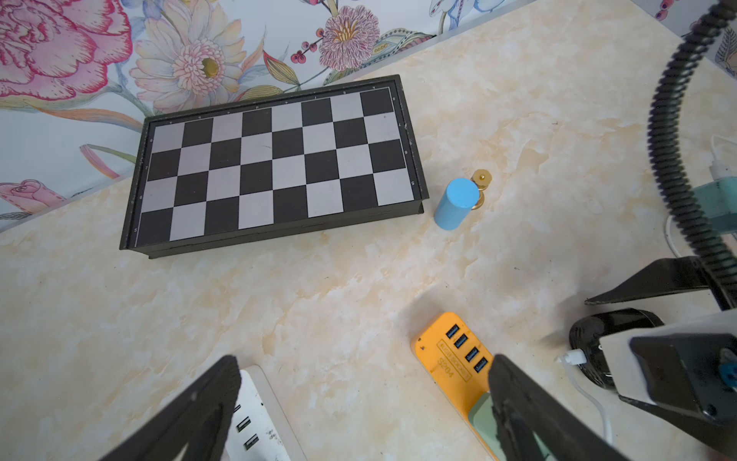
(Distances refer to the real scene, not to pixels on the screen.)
dist the spot at (x=271, y=206) to the spot at (x=374, y=230)? Answer: approximately 11.2 centimetres
The spot at (x=384, y=199) closer than the spot at (x=510, y=162)? (Y/N) Answer: Y
Order the spot at (x=473, y=414) and the spot at (x=150, y=398) by distance to the camera: which is closest? Answer: the spot at (x=473, y=414)
